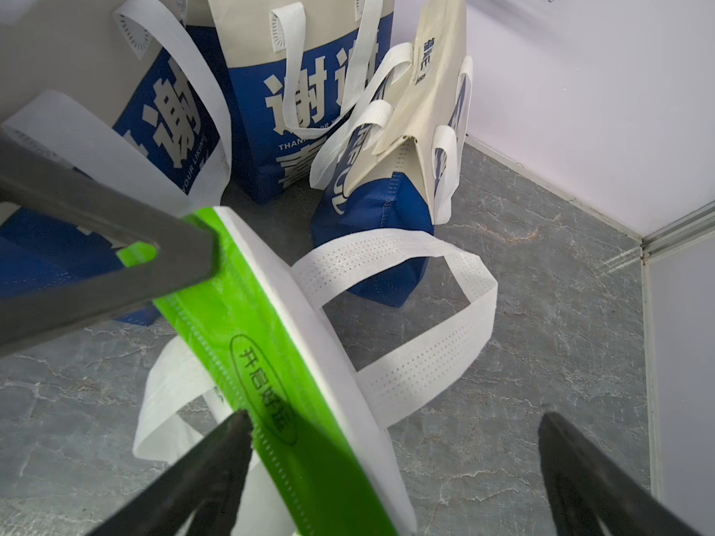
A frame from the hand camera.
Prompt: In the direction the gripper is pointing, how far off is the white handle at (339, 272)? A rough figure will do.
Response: 3 inches.

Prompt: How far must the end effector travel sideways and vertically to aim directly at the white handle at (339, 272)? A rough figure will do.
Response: Left 1 inch and up 1 inch.

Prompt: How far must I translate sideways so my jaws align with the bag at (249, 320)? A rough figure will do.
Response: Left 2 inches.

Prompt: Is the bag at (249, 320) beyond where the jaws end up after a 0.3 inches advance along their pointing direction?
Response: Yes.

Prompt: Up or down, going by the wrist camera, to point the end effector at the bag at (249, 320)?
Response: Up.

